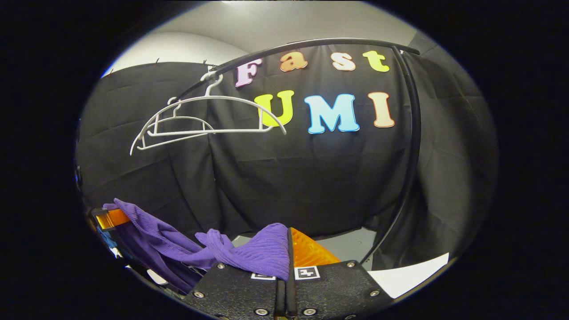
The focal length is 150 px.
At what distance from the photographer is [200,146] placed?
3.617ft

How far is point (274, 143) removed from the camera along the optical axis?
41.50 inches

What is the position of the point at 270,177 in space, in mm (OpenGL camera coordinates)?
(-123, -122, -1108)

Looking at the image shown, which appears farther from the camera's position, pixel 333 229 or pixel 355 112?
pixel 333 229

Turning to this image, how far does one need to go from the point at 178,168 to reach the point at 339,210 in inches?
53.77

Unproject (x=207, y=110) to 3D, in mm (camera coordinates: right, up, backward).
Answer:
(-774, 592, -1178)

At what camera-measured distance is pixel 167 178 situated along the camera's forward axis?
2.686ft

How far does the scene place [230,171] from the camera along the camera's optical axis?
118.1 centimetres

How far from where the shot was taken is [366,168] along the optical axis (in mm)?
923

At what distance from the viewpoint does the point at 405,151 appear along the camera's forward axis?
0.777 metres

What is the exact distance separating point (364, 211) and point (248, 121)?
4.278 ft

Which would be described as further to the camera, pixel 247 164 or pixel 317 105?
pixel 247 164

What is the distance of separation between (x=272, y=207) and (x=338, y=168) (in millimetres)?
641

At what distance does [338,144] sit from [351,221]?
77.9 cm

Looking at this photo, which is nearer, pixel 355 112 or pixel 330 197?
pixel 355 112

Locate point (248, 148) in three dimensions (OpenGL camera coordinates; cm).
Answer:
(-29.7, 13.8, -111.1)

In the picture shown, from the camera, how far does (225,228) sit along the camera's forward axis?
1.161 m

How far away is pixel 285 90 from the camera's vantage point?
0.955 meters

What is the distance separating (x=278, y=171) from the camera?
1086 millimetres

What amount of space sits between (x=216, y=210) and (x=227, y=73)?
1.487 metres

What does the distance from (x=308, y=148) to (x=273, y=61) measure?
90.9cm
